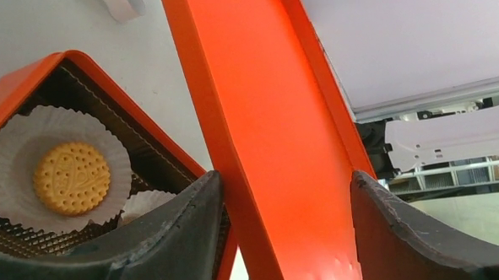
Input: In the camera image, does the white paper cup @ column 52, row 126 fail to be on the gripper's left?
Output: no
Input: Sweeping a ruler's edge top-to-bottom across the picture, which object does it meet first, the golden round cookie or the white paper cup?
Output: the white paper cup
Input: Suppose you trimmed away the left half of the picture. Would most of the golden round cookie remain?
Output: no
